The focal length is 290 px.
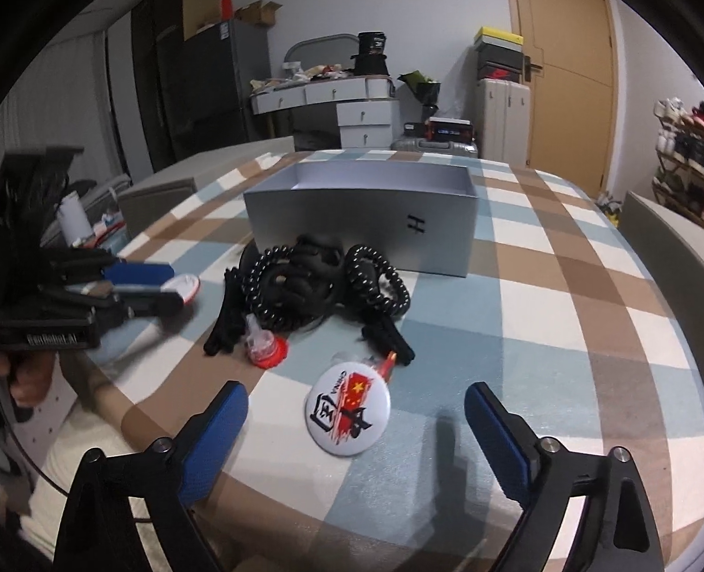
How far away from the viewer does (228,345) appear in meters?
0.161

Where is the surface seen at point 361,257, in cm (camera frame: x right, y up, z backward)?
(0.6, 1.8, -18.0)

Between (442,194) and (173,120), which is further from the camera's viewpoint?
(173,120)

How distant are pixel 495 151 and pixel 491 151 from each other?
2.4cm

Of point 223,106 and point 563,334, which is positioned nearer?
point 563,334

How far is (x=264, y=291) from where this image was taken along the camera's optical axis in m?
0.168

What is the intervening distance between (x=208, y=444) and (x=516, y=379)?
0.147m

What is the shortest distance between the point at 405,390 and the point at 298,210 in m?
0.151

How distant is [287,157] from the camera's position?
2.051ft

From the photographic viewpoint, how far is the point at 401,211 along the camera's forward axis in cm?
18.9

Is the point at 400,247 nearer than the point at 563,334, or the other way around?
the point at 563,334

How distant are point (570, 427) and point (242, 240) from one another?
32.1 centimetres

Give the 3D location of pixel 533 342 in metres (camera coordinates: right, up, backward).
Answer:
(0.112, -0.033, -0.148)

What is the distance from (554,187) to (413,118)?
5.655 feet

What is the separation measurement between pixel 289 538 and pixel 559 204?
47.8 cm

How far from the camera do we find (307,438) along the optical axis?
11.7cm

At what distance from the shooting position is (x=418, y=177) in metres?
0.259

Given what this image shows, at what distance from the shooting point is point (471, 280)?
0.663ft

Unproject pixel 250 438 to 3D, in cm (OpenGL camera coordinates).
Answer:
(-4.9, -7.3, -11.7)

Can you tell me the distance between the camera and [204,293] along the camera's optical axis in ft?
0.715

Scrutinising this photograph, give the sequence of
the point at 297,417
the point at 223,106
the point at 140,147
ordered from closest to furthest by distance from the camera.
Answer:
the point at 297,417, the point at 223,106, the point at 140,147

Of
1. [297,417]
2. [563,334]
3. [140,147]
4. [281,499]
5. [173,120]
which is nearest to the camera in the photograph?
[281,499]

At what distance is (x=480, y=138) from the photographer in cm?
143.2
